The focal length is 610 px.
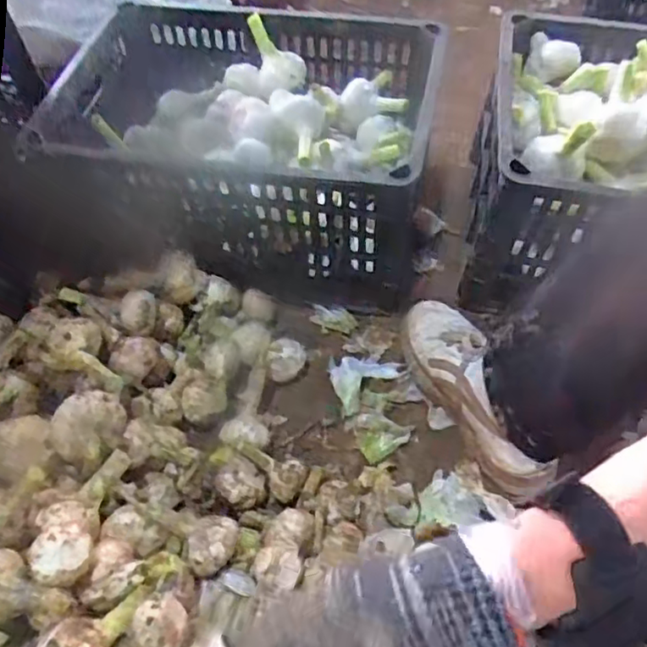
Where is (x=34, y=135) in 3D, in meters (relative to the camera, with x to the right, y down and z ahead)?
(-0.307, -0.199, 0.645)

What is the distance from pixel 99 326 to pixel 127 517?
21.1 centimetres

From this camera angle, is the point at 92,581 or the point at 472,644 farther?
the point at 92,581

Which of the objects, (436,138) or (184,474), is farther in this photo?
(436,138)

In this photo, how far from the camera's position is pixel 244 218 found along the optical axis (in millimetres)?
693

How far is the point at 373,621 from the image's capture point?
0.260 metres

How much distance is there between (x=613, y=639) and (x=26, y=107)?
0.759 metres

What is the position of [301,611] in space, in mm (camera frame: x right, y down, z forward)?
(-10, 127, 271)

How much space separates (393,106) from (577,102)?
0.700ft

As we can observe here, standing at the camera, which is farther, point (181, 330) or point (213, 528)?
point (181, 330)

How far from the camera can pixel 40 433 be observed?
0.585 m

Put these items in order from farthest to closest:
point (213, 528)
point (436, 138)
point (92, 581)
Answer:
point (436, 138), point (213, 528), point (92, 581)

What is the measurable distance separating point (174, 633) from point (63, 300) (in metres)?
0.397

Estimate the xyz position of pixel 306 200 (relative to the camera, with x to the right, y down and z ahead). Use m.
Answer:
(-0.017, -0.130, 0.644)

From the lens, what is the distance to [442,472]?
0.638m

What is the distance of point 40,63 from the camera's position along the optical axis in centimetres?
84.7

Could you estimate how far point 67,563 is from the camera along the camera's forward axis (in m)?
0.484

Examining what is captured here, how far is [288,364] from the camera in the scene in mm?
704

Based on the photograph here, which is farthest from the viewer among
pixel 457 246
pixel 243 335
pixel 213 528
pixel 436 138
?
pixel 436 138

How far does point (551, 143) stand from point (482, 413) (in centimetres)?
28.4

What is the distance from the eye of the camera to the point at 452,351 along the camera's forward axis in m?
0.648

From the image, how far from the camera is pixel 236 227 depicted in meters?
0.709

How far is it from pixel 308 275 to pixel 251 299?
7.5 centimetres
